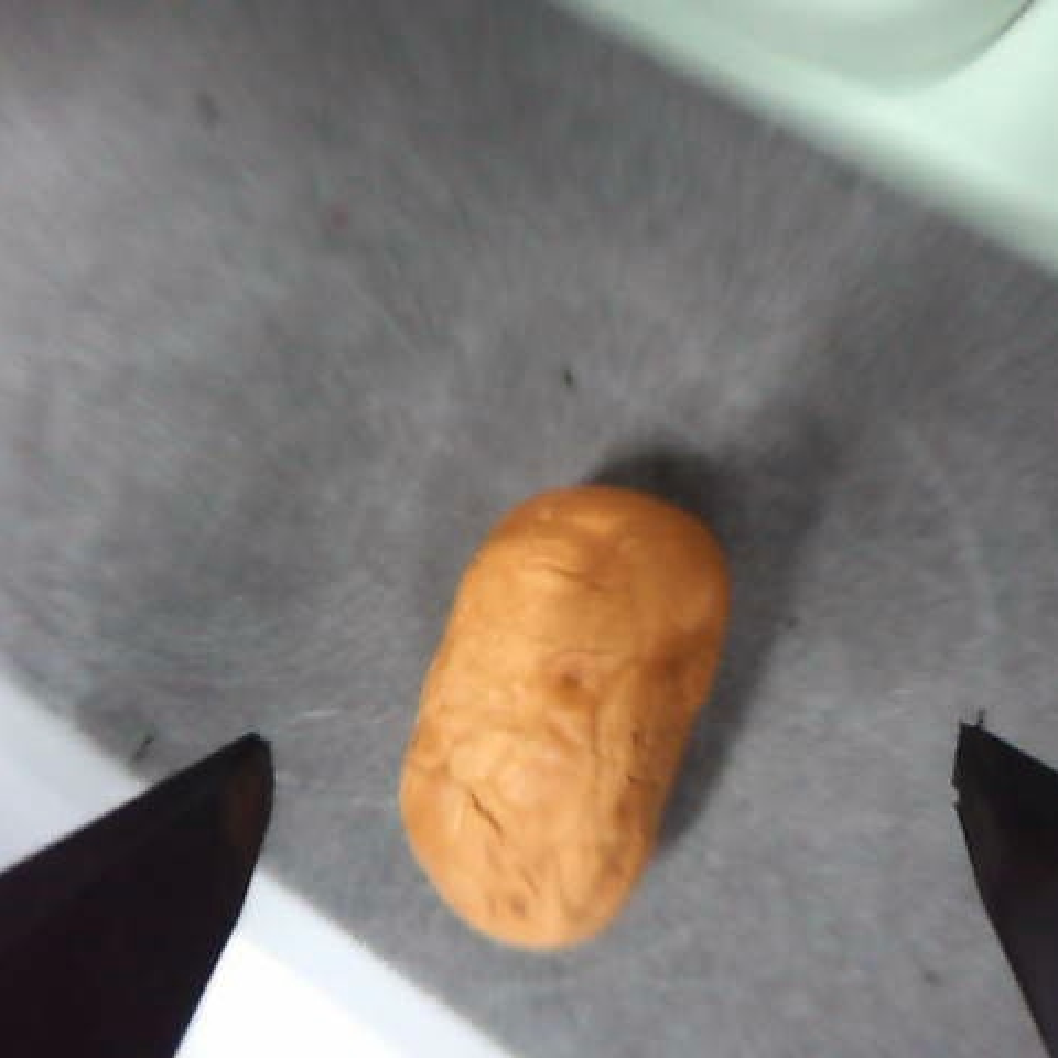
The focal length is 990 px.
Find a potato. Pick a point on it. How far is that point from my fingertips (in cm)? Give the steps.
Where the fingertips would meet: at (620, 764), depth ≈ 12.3 cm
Potato: at (567, 684), depth ≈ 17.3 cm
Forward = object depth - fingertip depth = 17.3 - 12.3 = 5.0 cm
Right of the fingertips ≈ -0.9 cm
Down from the fingertips ≈ -0.2 cm
Total distance = √(forward² + right² + down²) = √(5.0² + (-0.9)² + (-0.2)²) = 5.1 cm
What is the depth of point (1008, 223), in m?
0.161
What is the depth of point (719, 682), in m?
0.214
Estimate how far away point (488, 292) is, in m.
0.219
